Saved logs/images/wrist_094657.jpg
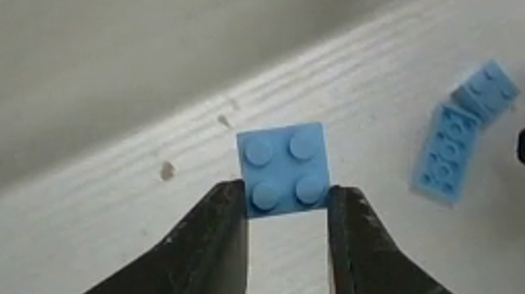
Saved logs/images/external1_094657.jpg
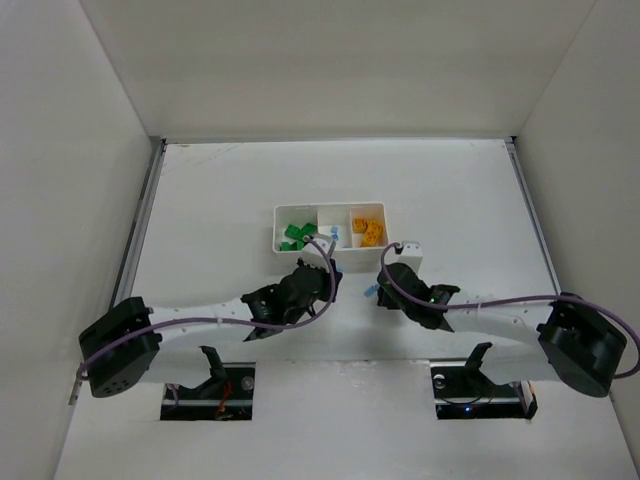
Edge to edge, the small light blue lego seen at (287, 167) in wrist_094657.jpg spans 16 mm.
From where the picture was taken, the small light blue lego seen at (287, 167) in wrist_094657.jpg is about 147 mm away.
